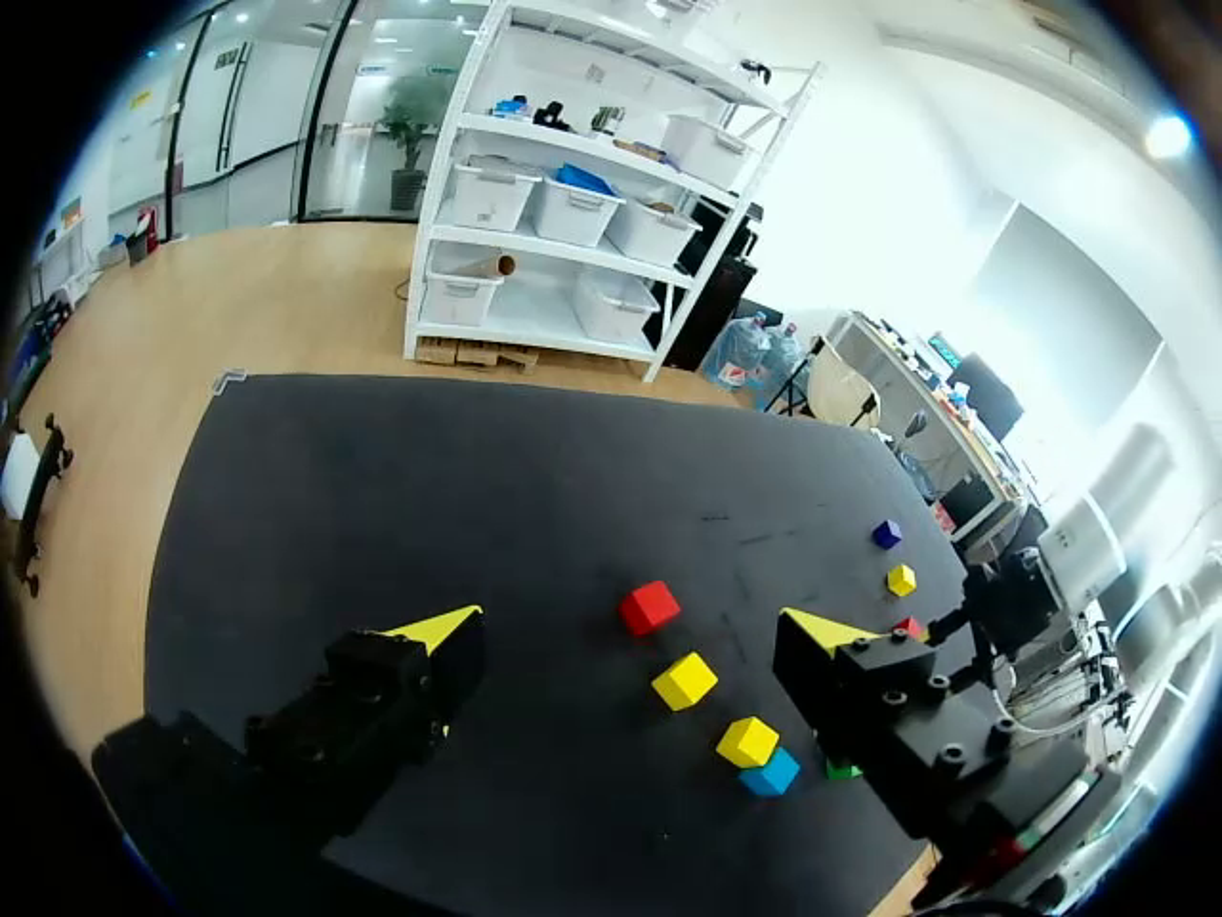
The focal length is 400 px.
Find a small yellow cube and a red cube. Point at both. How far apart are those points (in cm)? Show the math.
Small yellow cube: pixel (902, 581), depth ≈ 44.3 cm
Red cube: pixel (652, 606), depth ≈ 28.2 cm
Offset across the image ≈ 36.1 cm
Depth offset = 44.3 - 28.2 = 16.1 cm
Straight-line distance = √(offset across the image² + depth offset²) = √(36.1² + 16.1²) = 39.5 cm
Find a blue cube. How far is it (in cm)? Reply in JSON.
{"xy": [766, 782], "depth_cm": 21.4}
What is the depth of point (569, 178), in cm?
119.7
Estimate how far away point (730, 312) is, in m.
1.863
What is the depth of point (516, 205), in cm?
108.3
